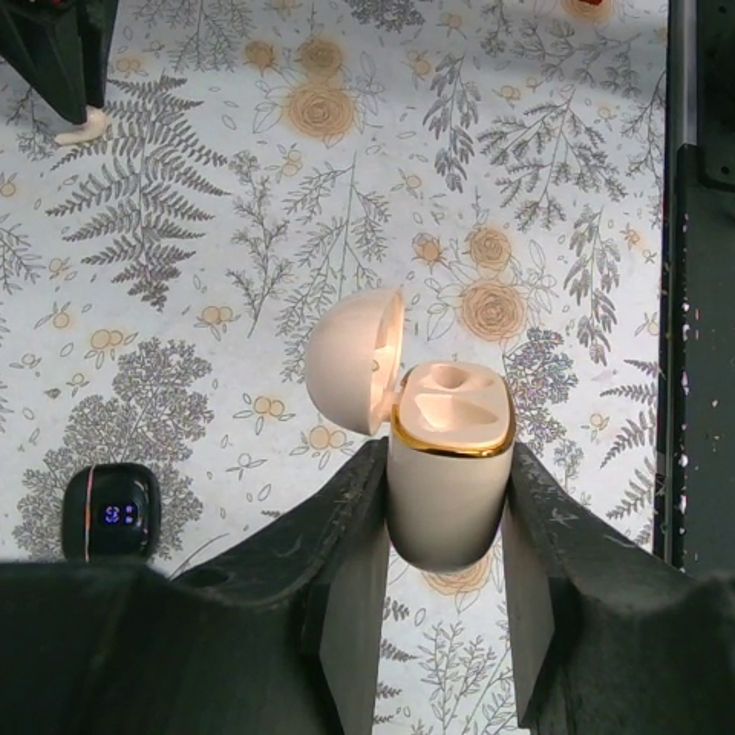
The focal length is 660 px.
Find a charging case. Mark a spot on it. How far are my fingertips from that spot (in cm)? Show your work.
Where the fingertips would meet: pixel (445, 457), depth ≈ 14.9 cm
Charging case: pixel (444, 406), depth ≈ 11.4 cm
Forward = object depth − fingertip depth = 11.4 − 14.9 = -3.5 cm
Right of the fingertips ≈ 0.0 cm
Down from the fingertips ≈ -1.3 cm
Total distance = √(forward² + right² + down²) = √((-3.5)² + 0.0² + (-1.3)²) = 3.7 cm
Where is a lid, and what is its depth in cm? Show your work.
Position in the image: (354, 343)
Opposite edges: (346, 427), (358, 293)
Apparent span = √((358 − 346)² + (427 − 293)²) = 135 px
Actual span ≈ 2.4 cm
Distance = focal length × actual span ÷ apparent span = 660 × 2.4 ÷ 135 = 11.7 cm
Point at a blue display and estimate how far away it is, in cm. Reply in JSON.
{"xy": [120, 512], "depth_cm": 31.9}
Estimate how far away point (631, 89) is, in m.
0.468
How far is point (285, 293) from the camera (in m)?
0.386
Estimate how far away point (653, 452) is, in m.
0.394
